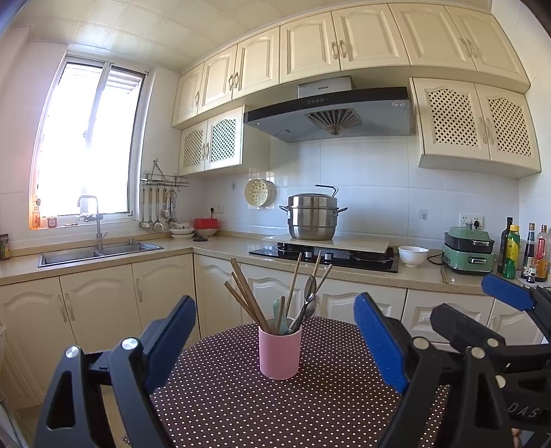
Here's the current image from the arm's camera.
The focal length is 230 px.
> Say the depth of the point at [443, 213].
The depth is 106.8 cm.
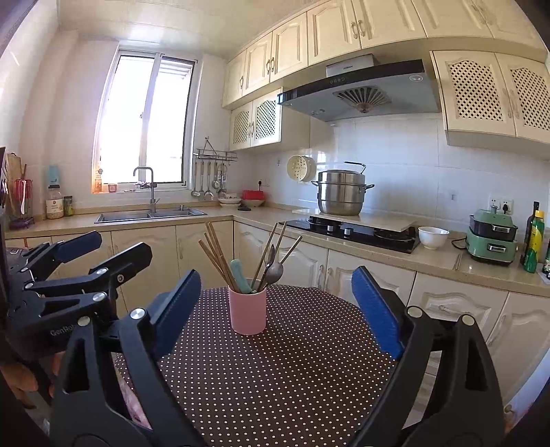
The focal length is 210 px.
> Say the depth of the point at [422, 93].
The depth is 72.1 cm.
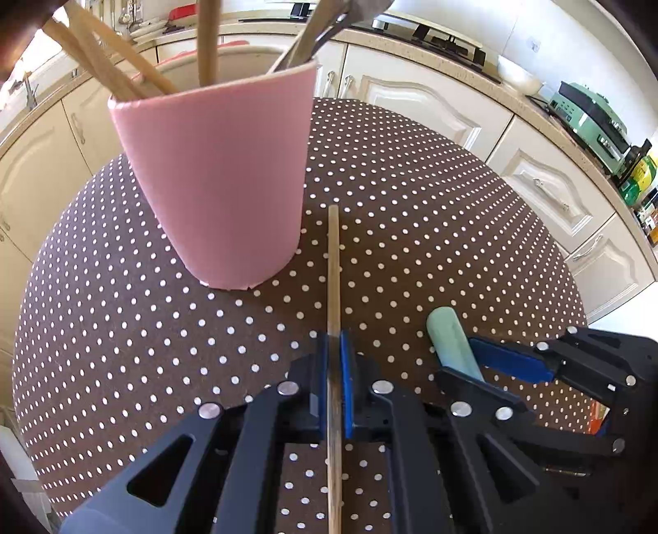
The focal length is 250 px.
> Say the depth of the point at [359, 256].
The depth is 15.5 cm.
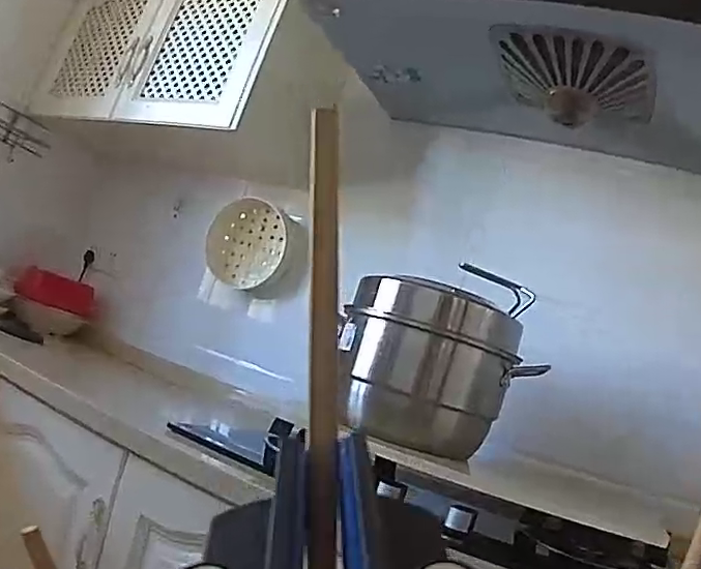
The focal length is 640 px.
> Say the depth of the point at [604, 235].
The depth is 119.4 cm.
